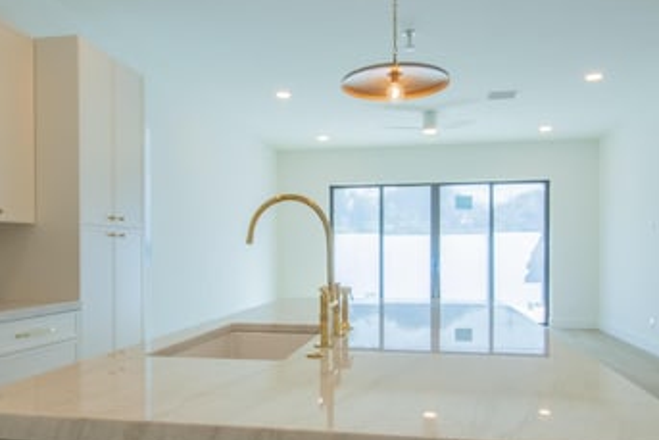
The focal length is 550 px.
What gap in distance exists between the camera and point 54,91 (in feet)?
9.80

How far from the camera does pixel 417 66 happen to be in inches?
109

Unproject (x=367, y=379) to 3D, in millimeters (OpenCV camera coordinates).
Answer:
(82, 346, 1177)

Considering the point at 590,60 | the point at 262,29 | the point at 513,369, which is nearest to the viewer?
the point at 513,369

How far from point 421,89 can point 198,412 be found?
2.33 metres

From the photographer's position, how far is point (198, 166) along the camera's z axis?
19.1 feet

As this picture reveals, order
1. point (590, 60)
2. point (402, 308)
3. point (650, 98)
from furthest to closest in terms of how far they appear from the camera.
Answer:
point (650, 98), point (590, 60), point (402, 308)

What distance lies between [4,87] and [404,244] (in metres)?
6.37

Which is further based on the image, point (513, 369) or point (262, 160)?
point (262, 160)

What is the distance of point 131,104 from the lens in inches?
137

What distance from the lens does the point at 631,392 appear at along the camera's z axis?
1.08 meters

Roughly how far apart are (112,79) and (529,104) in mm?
4453

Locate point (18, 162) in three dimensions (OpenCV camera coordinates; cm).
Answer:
(-162, -29, 287)

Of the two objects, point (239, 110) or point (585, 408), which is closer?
point (585, 408)

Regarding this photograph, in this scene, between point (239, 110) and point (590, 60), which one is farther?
point (239, 110)

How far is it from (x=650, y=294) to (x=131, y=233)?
551cm

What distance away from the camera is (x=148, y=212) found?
4.81 metres

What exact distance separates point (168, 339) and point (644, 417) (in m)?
1.35

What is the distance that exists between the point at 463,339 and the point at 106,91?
8.33 feet

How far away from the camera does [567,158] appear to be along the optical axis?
26.2 ft

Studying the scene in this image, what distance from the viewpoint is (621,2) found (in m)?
3.65

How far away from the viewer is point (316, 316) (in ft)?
7.72

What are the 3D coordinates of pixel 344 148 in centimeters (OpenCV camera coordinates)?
(23, -106, 843)
